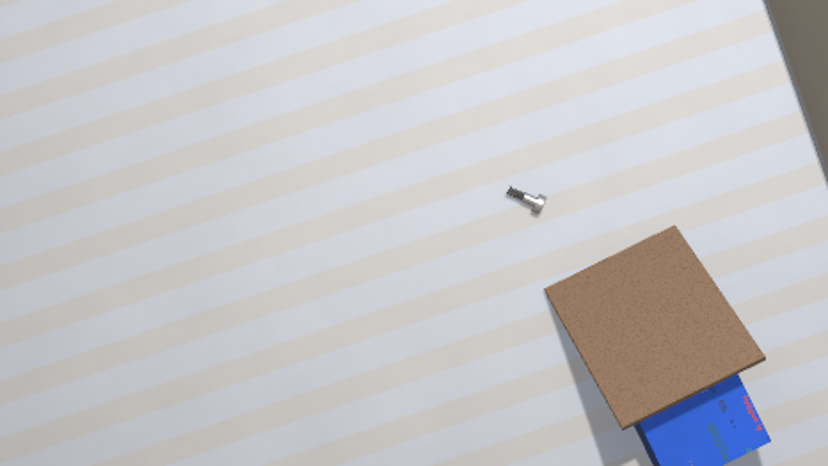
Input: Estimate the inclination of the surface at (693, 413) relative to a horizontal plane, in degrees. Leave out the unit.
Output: 0
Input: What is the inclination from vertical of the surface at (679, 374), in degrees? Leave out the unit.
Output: 54
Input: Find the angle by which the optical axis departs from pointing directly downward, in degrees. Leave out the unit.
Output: 1
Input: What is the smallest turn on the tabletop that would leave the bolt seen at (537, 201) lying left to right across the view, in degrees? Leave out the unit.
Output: 25
